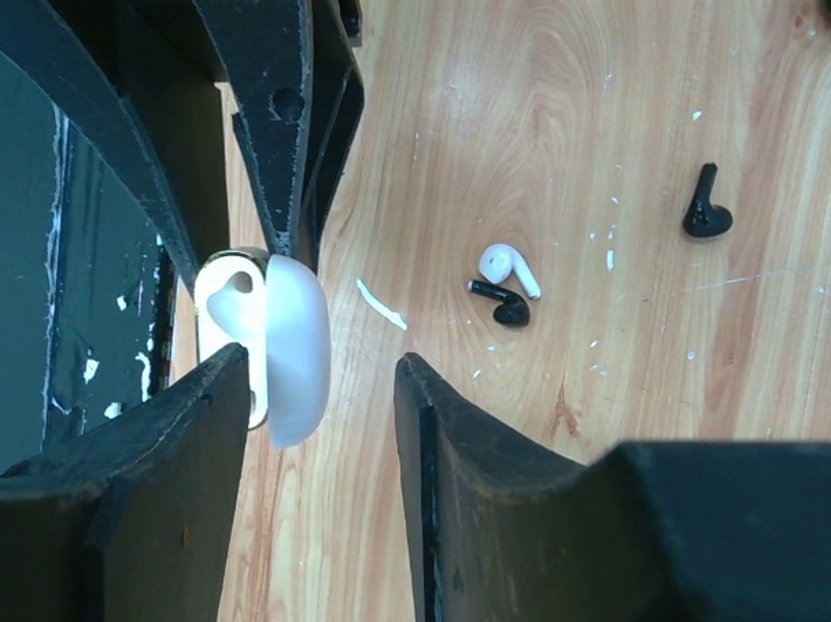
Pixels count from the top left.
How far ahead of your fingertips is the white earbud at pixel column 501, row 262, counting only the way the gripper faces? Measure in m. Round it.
Estimated 0.10 m.

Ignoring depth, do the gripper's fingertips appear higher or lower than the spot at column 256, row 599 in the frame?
In the frame, the gripper's fingertips appear higher than the spot at column 256, row 599.

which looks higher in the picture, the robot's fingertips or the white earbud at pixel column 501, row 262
In the picture, the white earbud at pixel column 501, row 262 appears higher than the robot's fingertips.

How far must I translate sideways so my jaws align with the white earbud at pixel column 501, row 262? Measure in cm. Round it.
Just about 8 cm right.

